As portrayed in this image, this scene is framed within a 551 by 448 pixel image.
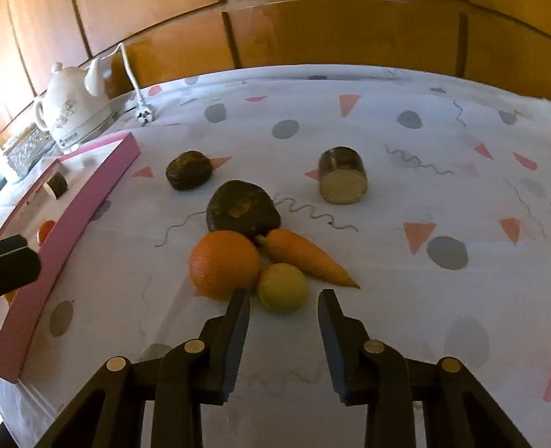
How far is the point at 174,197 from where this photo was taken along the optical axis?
220 mm

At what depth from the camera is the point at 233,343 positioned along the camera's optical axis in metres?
0.083

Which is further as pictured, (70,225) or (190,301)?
(70,225)

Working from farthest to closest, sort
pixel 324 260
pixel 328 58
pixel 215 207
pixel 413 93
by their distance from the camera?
1. pixel 328 58
2. pixel 413 93
3. pixel 215 207
4. pixel 324 260

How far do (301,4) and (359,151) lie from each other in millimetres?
287

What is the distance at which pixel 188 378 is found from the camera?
63mm

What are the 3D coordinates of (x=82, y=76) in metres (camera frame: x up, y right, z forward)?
(0.288, -0.380, 0.352)

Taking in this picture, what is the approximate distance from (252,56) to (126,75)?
303 millimetres

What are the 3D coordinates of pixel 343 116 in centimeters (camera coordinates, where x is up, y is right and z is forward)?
(11.8, 7.5, 26.7)

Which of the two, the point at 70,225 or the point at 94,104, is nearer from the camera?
the point at 70,225

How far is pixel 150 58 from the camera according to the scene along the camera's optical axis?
1.374 ft

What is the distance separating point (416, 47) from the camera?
11.87 inches

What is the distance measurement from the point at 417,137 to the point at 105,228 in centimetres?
31.4

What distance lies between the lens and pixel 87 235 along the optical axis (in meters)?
0.201

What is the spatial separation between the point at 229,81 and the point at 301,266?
15.17 inches

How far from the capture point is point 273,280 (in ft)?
0.417

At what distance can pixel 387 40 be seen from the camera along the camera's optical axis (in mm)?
310

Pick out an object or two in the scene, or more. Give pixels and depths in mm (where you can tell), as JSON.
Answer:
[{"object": "carrot", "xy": [310, 258], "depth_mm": 146}, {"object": "small yellow fruit", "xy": [282, 286], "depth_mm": 125}, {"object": "patterned box", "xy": [27, 149]}]
